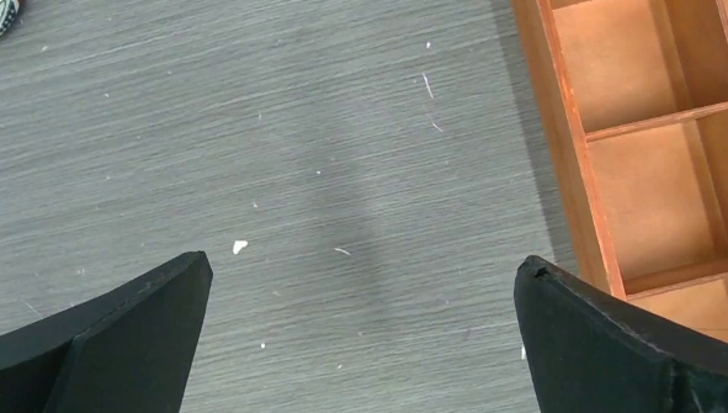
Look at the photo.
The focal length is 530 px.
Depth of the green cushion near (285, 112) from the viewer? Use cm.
can't see any green cushion
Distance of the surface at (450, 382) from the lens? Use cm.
32.1
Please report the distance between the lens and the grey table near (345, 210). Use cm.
32.9
